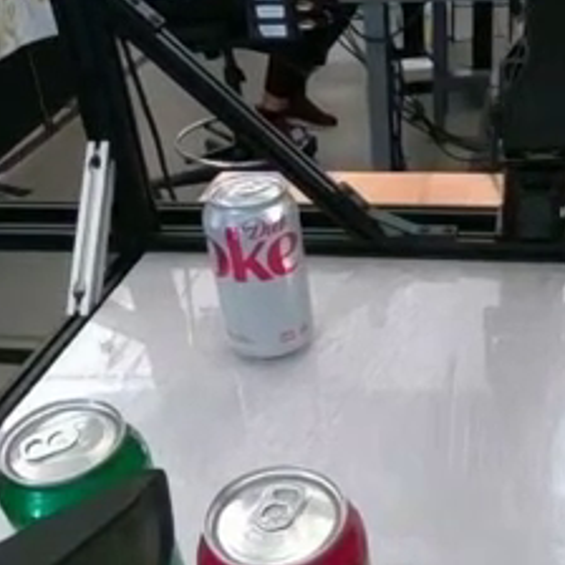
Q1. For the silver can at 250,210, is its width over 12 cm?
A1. No.

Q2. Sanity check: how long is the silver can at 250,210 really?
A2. It measures roughly 13.2 cm.

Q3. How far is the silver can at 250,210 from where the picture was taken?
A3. The camera is 54.5 cm from the silver can at 250,210.

